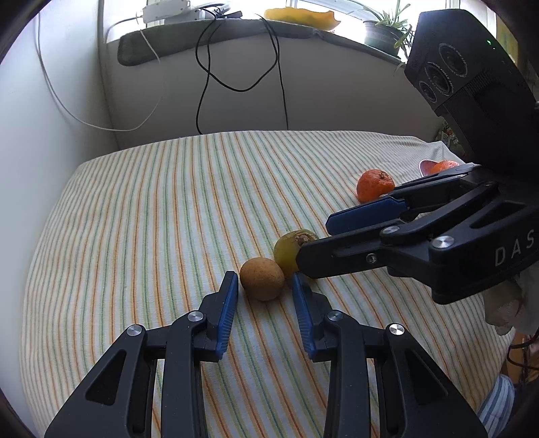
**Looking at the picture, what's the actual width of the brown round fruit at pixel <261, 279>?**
about 0.024 metres

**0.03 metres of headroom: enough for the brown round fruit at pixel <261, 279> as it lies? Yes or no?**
yes

